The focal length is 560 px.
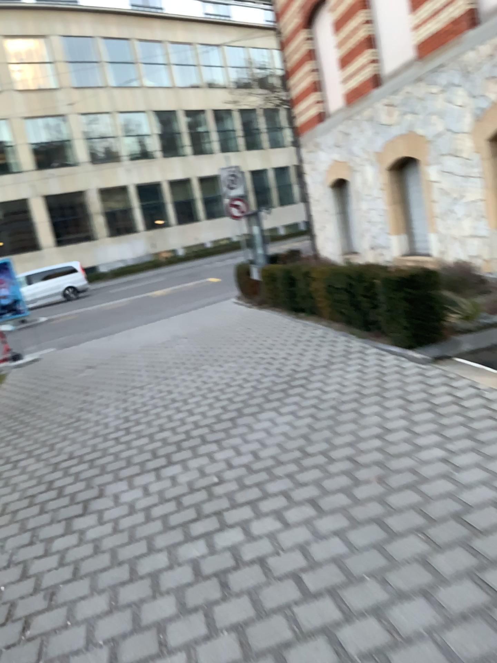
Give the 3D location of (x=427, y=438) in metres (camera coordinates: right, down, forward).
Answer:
(1.14, 0.72, 3.51)

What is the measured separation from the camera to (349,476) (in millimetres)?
3234

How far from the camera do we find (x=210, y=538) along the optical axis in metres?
2.88

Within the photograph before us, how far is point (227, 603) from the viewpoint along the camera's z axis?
231 cm

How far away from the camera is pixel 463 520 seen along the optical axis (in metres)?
2.52

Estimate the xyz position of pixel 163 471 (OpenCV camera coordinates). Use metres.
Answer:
(-0.60, 1.04, 3.94)

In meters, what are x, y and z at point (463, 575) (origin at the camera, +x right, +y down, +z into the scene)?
(0.84, 0.97, 2.15)

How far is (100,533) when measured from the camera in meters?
3.22

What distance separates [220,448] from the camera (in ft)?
13.7

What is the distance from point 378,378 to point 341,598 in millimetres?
2907

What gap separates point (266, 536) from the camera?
2781 mm

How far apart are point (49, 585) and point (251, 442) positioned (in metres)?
1.75

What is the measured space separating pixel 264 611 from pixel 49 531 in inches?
69.5

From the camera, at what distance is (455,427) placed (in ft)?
11.8

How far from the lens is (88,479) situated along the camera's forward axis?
411cm

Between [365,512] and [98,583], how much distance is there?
53.5 inches
